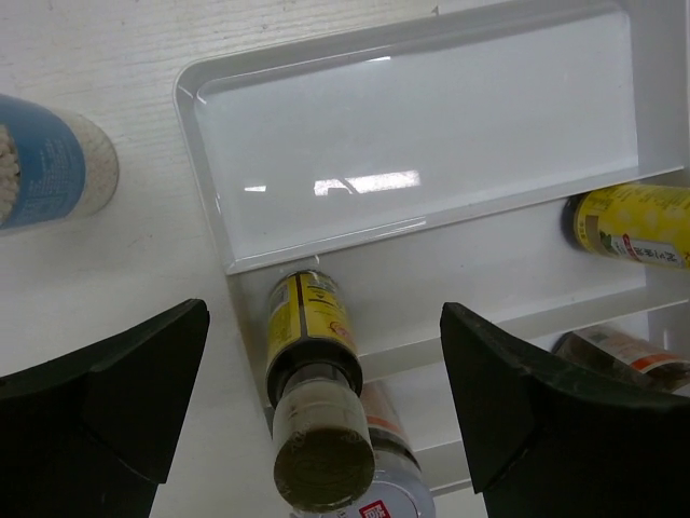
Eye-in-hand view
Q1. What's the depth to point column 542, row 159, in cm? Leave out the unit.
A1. 25.8

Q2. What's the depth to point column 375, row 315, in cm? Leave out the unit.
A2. 26.7

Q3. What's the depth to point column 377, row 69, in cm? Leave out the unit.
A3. 23.7

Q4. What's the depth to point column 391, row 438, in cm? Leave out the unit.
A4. 20.5

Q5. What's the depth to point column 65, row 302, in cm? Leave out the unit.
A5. 24.6

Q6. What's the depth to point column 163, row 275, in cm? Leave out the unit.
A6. 25.0

